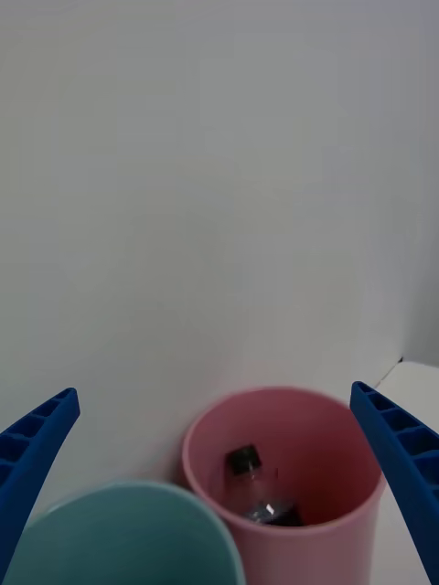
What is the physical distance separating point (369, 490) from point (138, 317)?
231mm

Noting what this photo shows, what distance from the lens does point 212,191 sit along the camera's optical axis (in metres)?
0.309

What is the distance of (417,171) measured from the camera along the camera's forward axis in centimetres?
62.8

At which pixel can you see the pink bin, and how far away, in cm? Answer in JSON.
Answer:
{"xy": [275, 439], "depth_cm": 38.7}

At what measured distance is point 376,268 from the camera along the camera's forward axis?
1.955 feet

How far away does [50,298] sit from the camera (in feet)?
0.751

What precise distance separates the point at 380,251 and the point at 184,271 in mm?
420

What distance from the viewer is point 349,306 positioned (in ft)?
1.815

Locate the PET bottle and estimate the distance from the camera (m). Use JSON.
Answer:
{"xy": [251, 489], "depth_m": 0.380}

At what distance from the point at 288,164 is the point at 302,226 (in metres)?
0.075

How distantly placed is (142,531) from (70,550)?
5.1 centimetres

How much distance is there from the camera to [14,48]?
19.1 centimetres

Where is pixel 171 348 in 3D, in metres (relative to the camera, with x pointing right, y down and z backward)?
(-0.040, 0.047, -0.308)

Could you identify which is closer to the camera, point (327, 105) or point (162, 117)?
point (162, 117)

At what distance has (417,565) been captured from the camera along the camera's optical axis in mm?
404

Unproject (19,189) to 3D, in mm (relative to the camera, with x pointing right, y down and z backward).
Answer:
(-115, -60, -206)

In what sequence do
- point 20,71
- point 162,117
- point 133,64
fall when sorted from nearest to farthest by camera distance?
point 20,71 → point 133,64 → point 162,117

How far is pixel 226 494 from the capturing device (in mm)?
374
